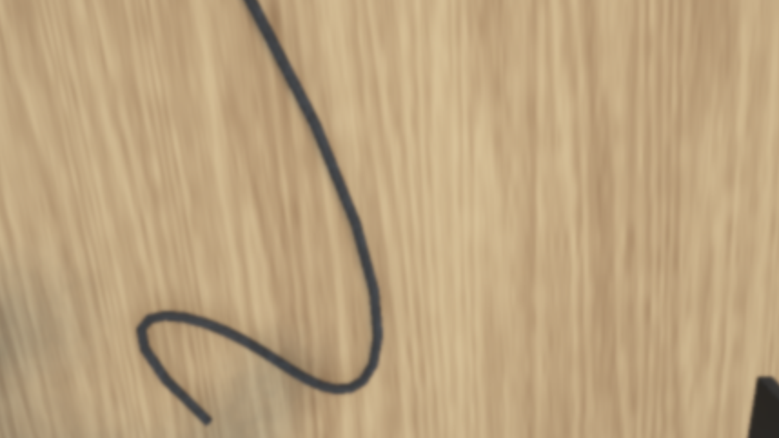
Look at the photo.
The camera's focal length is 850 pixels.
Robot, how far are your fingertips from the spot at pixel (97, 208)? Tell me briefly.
Estimated at 24.9 cm.
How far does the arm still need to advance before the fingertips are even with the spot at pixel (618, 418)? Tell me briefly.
Roughly 22.1 cm.
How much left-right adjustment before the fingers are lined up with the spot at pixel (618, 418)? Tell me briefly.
Roughly 11.5 cm right for the spot at pixel (618, 418).
